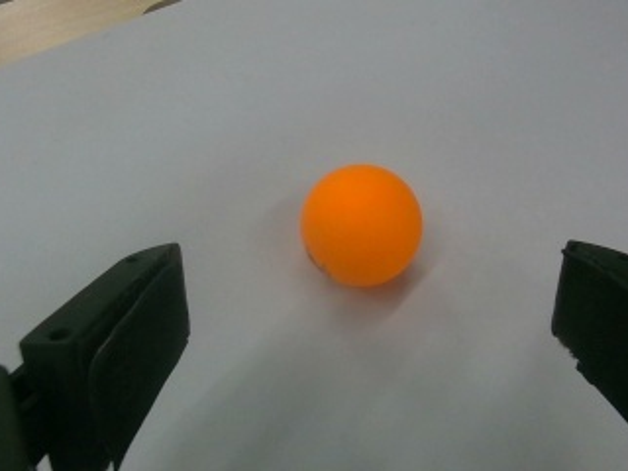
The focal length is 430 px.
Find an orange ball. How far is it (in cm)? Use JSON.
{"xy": [360, 228], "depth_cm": 12.6}
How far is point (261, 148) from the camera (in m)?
0.19
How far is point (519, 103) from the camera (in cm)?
21.4
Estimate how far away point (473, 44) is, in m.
0.24
